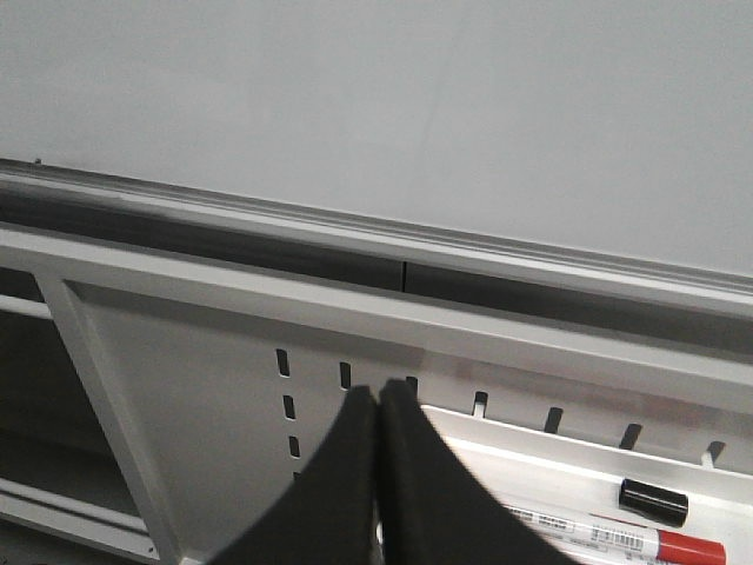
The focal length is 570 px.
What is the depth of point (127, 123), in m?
0.27
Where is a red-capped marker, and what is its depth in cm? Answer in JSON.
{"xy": [612, 536], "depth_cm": 29.9}
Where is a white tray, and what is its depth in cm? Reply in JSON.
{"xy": [565, 472], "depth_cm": 33.2}
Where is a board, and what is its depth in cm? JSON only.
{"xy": [412, 106], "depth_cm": 23.2}
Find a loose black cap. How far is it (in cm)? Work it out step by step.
Location: (653, 500)
Edges: (648, 518), (658, 488)
Span in pixels = √((658 - 648)² + (518 - 488)²) = 32 px
Physical span ≈ 1.7 cm
Distance = focal length × physical span / span in pixels = 570 × 1.7 / 32 = 30.3 cm
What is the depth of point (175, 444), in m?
0.45
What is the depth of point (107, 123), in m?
0.28
